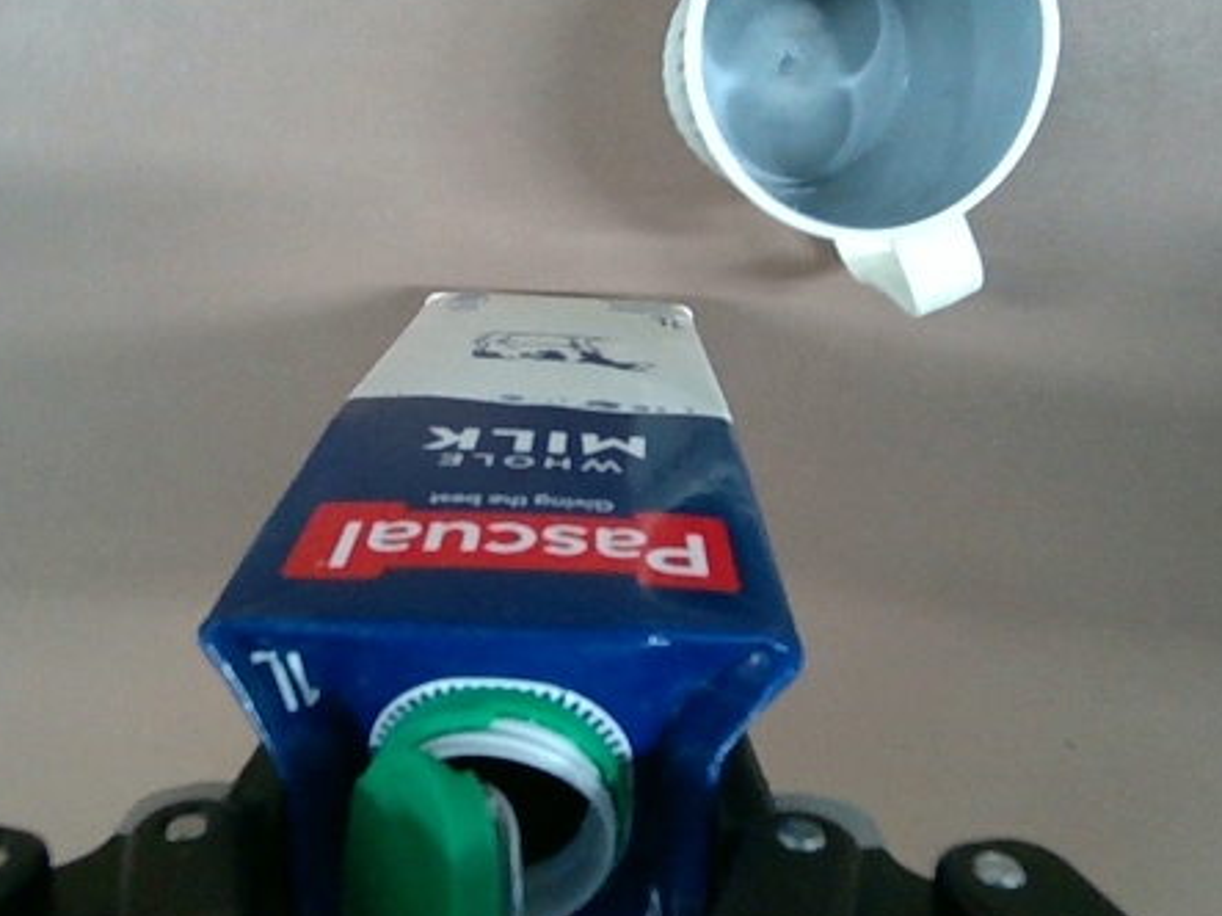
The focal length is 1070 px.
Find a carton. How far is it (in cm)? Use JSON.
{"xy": [508, 580], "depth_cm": 13.3}
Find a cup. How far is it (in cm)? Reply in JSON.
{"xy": [864, 26], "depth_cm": 31.5}
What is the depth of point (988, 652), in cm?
37.1
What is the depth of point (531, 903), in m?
0.12
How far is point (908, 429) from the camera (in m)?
0.35
